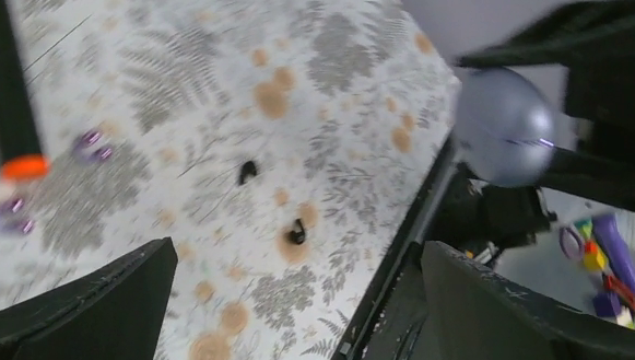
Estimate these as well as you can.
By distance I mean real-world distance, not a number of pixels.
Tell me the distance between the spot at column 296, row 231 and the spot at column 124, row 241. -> 0.187 m or so.
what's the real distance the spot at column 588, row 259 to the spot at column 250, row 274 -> Best guess: 0.743 m.
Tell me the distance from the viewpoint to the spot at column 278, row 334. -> Depth: 0.466 m.
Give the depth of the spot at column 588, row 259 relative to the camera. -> That's 0.915 m.
